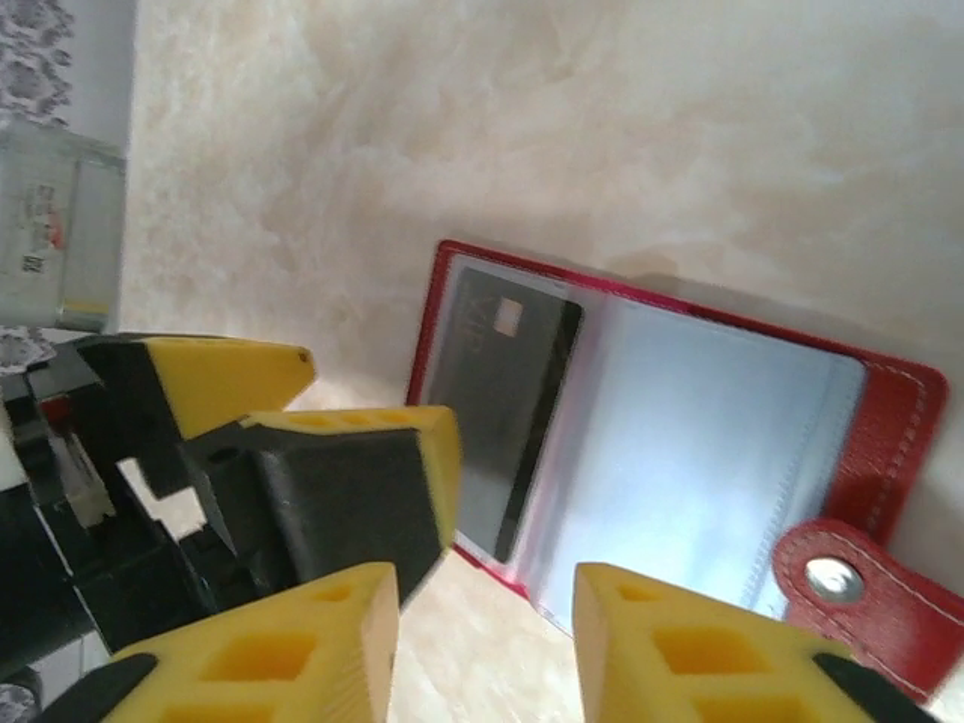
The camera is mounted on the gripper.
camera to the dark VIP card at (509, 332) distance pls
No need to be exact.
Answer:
It's 20 centimetres away.
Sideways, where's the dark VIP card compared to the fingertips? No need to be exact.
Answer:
Estimate: 1 centimetre right.
